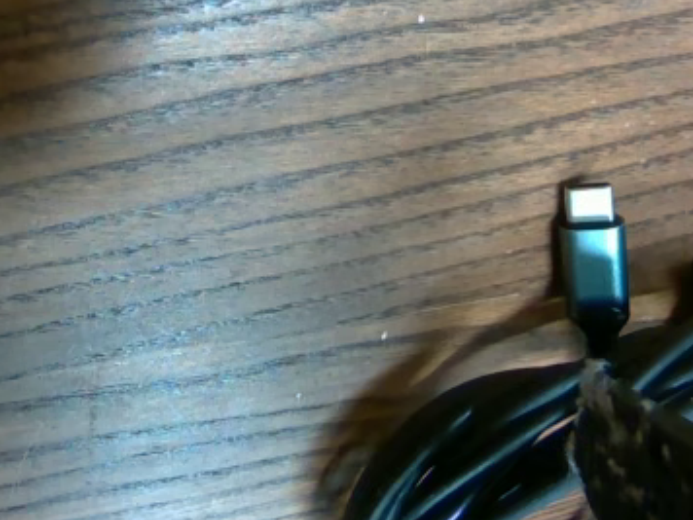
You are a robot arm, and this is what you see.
Hey, is the hand aimed at the small connector at (590, 230) to within about 1 inch? Write 1 for yes and 0 for no.
0
Distance the end effector must still advance to draw level with the small connector at (590, 230)? (Unit: inches)
1.3
